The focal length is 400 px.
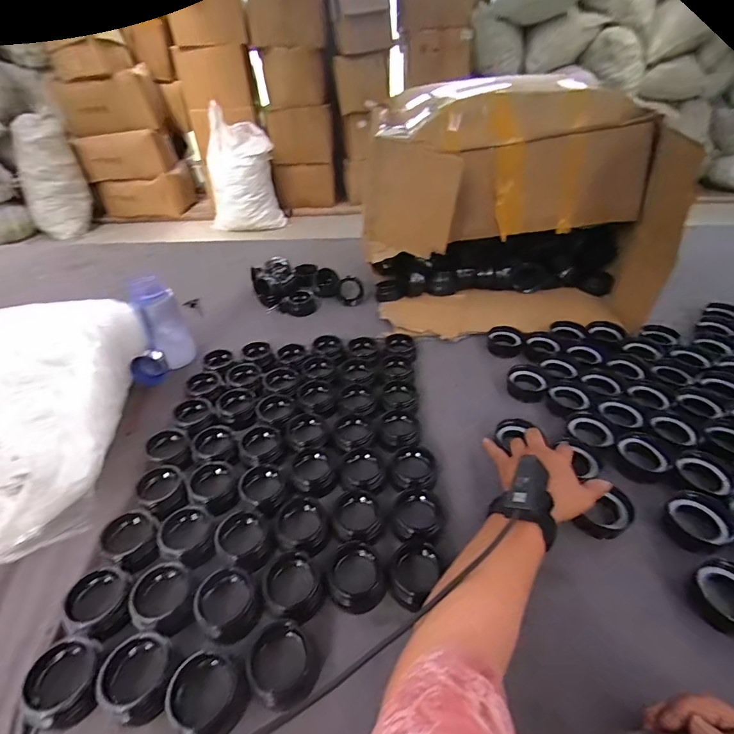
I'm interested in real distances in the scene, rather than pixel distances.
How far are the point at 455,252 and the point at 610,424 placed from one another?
611 millimetres

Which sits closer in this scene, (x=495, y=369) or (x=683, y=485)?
(x=683, y=485)

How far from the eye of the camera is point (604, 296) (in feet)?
2.920

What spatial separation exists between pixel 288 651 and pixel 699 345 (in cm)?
76.4

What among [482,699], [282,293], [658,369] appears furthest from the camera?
[282,293]

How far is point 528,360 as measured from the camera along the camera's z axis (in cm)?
74.3

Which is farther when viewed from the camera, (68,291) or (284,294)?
(68,291)

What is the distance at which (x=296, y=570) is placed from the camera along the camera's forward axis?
453mm

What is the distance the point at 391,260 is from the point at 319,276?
0.184 metres

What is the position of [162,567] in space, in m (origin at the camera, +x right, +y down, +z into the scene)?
(-0.223, 0.218, 0.434)

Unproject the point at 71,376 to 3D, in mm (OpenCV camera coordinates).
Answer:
(-407, 14, 548)

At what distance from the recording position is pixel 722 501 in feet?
1.528

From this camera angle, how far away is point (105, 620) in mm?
426

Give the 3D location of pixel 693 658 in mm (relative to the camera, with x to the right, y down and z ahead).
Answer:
(314, 280, 383)

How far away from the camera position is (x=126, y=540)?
48.0cm

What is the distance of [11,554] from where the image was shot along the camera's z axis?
1.390 ft

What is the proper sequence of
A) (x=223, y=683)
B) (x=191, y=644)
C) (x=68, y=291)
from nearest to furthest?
(x=223, y=683), (x=191, y=644), (x=68, y=291)

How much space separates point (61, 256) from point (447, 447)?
1420 mm

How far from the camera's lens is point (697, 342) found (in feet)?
2.217

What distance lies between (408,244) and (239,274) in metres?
0.769

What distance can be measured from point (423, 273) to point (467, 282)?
0.461 feet

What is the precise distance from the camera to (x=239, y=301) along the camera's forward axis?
97.7 centimetres
